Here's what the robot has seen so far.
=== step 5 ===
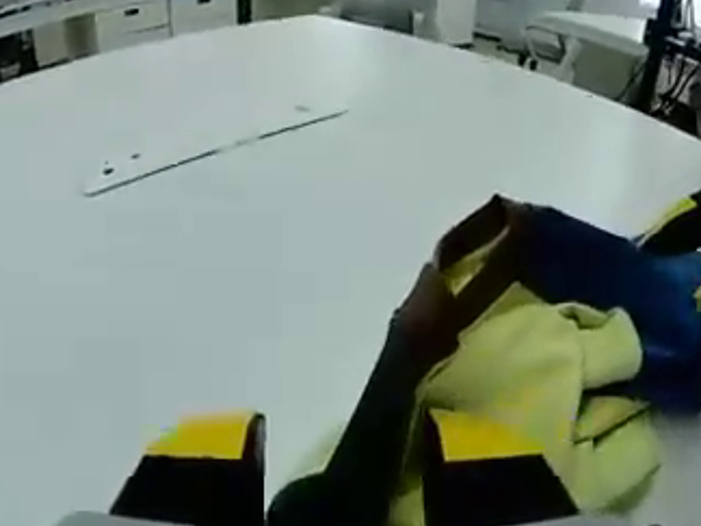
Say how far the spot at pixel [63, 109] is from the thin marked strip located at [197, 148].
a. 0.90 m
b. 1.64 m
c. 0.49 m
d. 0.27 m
d
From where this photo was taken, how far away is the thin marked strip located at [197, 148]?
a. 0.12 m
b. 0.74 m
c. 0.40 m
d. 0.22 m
c
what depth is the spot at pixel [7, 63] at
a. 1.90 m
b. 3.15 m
b
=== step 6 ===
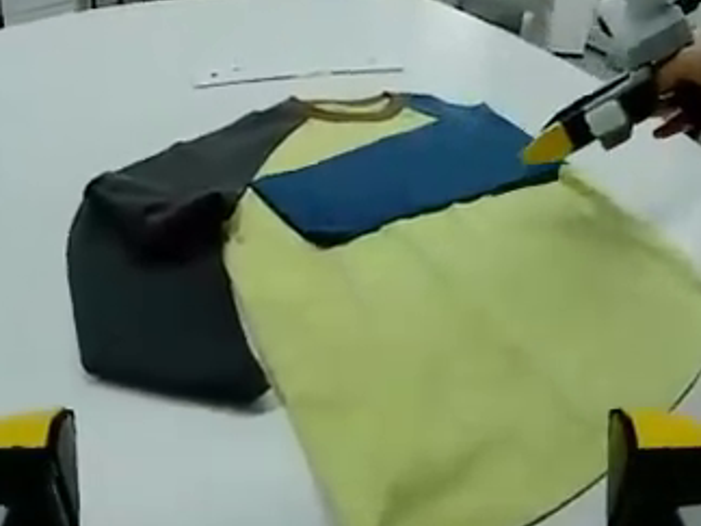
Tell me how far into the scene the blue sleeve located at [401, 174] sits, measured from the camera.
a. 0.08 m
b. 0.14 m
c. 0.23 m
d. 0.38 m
d
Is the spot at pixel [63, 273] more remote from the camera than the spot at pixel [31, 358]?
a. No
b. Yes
b
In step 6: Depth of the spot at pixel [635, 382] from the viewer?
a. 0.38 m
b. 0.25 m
b
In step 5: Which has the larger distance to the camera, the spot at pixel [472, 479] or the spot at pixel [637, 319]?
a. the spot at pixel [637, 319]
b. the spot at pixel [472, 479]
a
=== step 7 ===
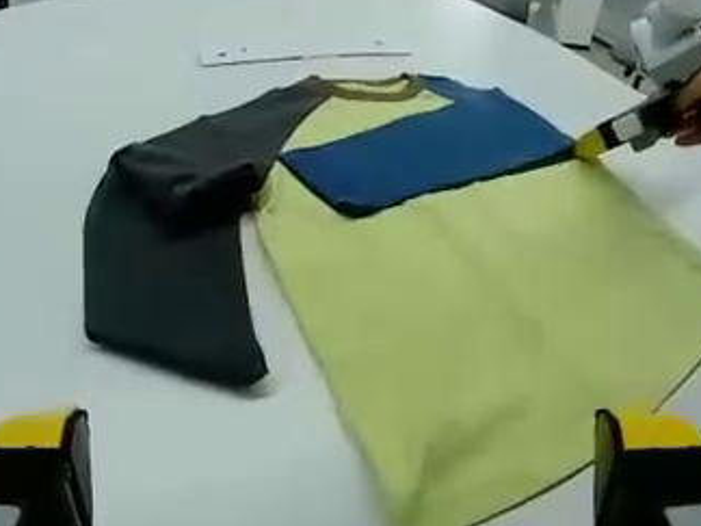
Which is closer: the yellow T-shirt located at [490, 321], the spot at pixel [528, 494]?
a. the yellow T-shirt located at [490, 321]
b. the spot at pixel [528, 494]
b
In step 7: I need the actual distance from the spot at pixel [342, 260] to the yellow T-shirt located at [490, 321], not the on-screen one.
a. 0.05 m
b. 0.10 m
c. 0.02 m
b
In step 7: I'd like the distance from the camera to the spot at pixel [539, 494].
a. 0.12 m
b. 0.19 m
b
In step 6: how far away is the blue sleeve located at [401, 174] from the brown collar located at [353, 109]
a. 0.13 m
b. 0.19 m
a
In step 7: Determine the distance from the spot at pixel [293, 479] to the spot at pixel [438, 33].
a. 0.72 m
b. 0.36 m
a
